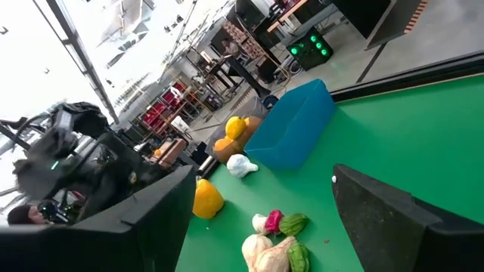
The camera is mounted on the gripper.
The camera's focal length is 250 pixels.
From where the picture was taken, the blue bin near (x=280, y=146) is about 42.2 centimetres away.
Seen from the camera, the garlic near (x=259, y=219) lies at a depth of 37.0 centimetres.
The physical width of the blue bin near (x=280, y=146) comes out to 19.4 centimetres.
